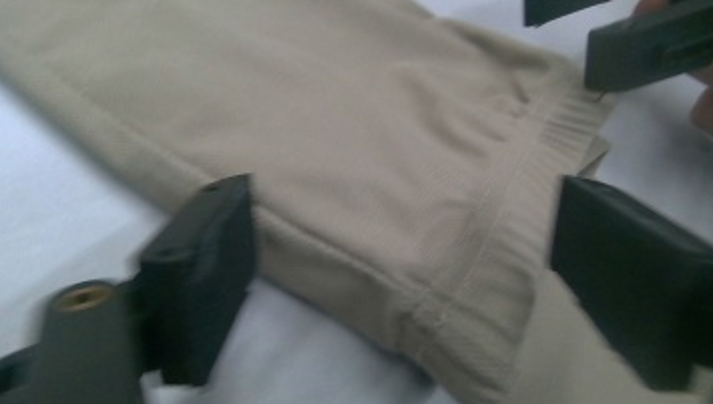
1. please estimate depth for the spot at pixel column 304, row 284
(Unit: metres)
0.102 m
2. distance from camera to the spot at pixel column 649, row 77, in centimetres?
14.9 cm
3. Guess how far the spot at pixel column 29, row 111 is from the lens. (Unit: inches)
4.1 in
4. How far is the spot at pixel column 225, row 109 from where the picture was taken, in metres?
0.130 m
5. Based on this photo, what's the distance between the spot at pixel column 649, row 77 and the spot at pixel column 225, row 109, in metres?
0.143 m
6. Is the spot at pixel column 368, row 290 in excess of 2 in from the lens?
Yes
